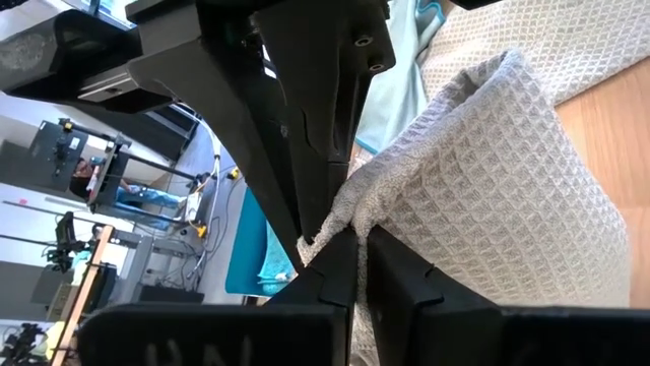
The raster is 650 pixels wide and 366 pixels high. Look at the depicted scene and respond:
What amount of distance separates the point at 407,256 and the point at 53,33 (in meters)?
0.116

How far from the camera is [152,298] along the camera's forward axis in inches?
104.23

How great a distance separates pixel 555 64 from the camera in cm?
30.3

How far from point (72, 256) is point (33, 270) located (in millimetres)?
571

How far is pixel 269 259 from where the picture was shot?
54.9 centimetres

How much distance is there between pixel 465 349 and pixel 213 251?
315.8 centimetres

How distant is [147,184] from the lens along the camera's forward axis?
12.382ft

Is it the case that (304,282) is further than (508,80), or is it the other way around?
(508,80)

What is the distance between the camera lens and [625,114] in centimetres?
25.8

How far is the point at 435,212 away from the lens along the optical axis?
0.112m

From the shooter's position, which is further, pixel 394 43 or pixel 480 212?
pixel 394 43

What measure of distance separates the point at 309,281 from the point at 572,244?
133mm

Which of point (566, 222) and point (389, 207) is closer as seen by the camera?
point (389, 207)

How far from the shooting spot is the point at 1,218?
9.957ft

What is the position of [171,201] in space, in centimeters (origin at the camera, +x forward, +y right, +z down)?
(352.6, -169.0, 16.8)

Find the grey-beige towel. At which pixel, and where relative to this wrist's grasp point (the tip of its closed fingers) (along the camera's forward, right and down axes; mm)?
(349, 216), offset (-6, -3, -10)

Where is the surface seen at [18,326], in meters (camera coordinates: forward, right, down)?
(2.707, -2.567, 1.167)

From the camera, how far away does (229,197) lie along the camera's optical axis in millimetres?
3083
